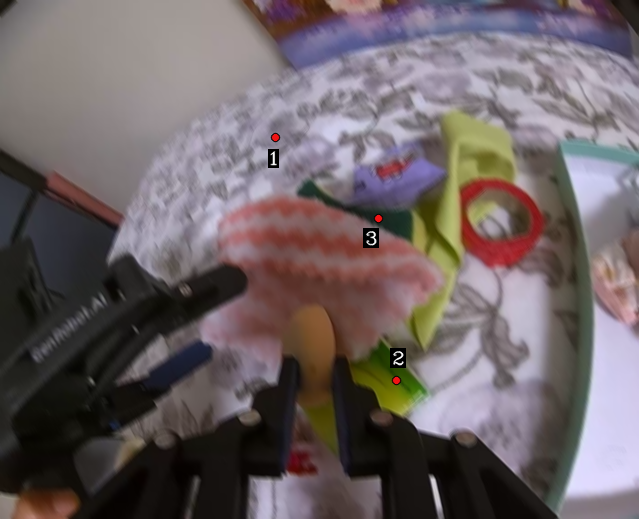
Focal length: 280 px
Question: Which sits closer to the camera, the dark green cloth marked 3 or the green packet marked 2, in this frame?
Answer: The green packet, it seems.

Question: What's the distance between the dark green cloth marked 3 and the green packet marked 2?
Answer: Straight line: 87 millimeters.

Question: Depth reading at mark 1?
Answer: I'd estimate 328 millimeters.

